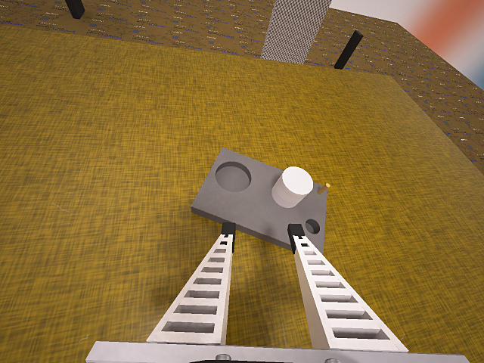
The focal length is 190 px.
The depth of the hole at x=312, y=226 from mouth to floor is 1.3 cm.
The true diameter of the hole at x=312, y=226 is 1.7 cm.
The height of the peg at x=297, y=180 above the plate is 3.2 cm.
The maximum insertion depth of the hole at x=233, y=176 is 1.0 cm.
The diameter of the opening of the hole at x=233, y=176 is 4.1 cm.
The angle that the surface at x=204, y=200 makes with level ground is 0 degrees.
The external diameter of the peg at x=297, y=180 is 3.2 cm.
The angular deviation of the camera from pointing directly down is 33 degrees.
